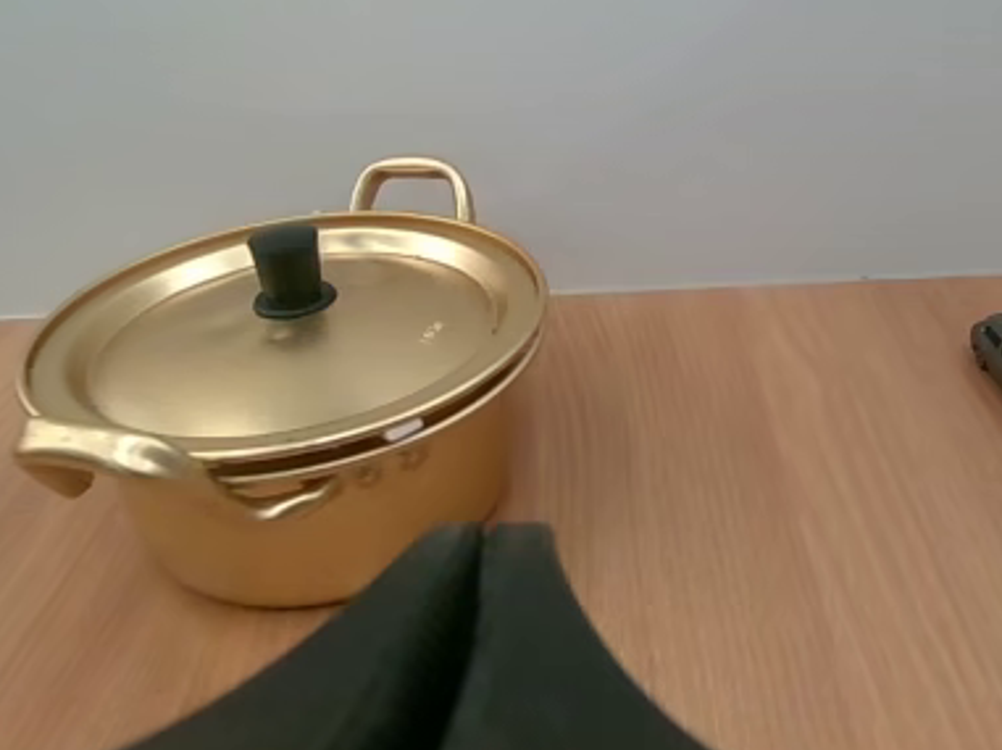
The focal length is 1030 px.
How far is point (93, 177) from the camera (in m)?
0.479
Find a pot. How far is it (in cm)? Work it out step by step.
Pixel: (285, 388)
Opposite edges: (118, 491), (542, 280)
Size in the image = √((542 − 118)² + (491 − 280)²) = 474 px
Real size ≈ 14.8 cm
Depth = focal length × real size / size in the image = 1030 × 14.8 / 474 = 32.2 cm
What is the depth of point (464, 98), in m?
0.461
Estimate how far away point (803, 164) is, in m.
0.476
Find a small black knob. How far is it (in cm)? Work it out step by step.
Pixel: (298, 290)
Opposite edges: (273, 228), (300, 316)
Size in the image = √((300 − 273)² + (316 − 228)²) = 92 px
Real size ≈ 3.0 cm
Depth = focal length × real size / size in the image = 1030 × 3.0 / 92 = 33.6 cm
